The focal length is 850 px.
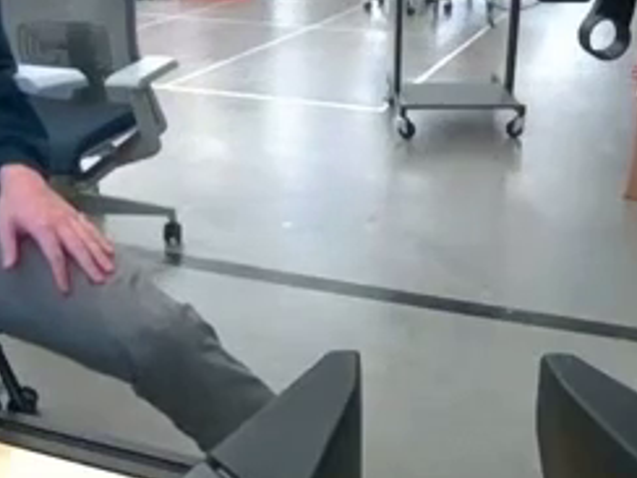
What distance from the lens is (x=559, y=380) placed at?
0.309 feet

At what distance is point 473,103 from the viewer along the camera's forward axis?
300.7 cm

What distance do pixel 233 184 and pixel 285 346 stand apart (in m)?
0.86

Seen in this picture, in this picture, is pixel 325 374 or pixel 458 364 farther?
pixel 458 364

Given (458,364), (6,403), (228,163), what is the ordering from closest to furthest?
(6,403) → (458,364) → (228,163)

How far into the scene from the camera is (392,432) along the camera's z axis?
151.2cm

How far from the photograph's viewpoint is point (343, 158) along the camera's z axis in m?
2.72

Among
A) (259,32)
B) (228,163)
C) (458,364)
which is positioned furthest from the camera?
(259,32)

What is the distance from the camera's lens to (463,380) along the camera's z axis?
166.3cm

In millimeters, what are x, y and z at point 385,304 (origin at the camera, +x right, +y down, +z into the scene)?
(155, 149, 1928)

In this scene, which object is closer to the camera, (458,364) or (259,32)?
(458,364)

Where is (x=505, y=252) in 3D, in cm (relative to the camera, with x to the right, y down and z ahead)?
(48.1, 3.4, 214.6)

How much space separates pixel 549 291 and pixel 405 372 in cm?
48.8

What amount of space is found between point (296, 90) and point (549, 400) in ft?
10.87

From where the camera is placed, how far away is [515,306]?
1899mm

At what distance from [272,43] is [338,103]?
82.5 cm

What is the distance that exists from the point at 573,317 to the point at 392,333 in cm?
41.1

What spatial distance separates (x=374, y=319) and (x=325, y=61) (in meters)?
2.06

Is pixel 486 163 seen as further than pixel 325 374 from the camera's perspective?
Yes

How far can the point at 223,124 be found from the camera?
298.4 cm

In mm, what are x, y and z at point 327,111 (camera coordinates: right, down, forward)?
(39, -473, 3138)

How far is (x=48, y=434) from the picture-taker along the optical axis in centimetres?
36.8

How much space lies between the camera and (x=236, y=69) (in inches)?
140.58
